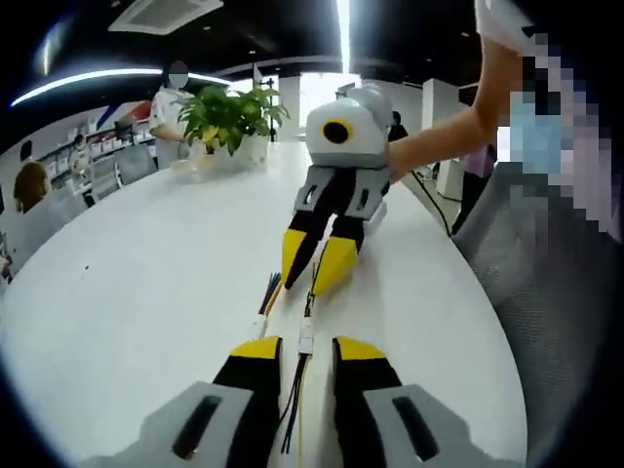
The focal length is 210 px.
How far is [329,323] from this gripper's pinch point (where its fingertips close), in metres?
0.046

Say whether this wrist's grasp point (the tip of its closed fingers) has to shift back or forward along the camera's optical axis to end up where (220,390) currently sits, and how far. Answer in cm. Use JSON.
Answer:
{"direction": "back", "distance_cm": 7.0}

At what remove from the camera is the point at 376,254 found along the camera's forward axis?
9.70 inches

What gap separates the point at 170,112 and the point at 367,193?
150.5 cm

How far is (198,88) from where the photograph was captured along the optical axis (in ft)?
13.228

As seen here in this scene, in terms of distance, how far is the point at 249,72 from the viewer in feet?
13.774

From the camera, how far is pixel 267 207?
1.209 ft

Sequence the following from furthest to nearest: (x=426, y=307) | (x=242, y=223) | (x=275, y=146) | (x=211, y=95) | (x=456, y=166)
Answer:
(x=456, y=166)
(x=275, y=146)
(x=211, y=95)
(x=242, y=223)
(x=426, y=307)

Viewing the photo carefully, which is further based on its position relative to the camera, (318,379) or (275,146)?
(275,146)

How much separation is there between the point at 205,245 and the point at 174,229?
3.92 inches

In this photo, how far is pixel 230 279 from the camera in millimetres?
205

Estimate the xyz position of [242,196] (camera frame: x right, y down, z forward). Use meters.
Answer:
(-0.148, -0.097, 0.420)

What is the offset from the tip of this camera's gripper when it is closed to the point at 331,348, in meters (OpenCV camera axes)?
(0.018, 0.031, 0.018)

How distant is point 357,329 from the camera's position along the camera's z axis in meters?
0.157

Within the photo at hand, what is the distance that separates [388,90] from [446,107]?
1613 mm

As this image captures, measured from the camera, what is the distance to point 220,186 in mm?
490

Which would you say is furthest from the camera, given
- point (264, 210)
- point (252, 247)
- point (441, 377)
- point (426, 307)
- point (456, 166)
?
point (456, 166)

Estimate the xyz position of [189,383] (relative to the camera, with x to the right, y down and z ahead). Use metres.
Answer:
(-0.088, 0.104, 0.104)

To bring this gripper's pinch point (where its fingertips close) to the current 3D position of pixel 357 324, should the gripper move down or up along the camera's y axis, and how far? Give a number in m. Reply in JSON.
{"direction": "down", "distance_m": 0.019}

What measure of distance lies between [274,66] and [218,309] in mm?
6260

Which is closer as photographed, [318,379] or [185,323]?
[318,379]

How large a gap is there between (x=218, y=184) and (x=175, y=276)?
14.80 inches

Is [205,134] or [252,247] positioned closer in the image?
[252,247]

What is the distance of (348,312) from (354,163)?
13.9 cm

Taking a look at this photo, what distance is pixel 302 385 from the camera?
4.53 inches

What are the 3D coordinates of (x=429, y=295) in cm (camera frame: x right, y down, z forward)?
(12.4, 5.6, 18.4)

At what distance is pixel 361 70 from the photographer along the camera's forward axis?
3.839 m
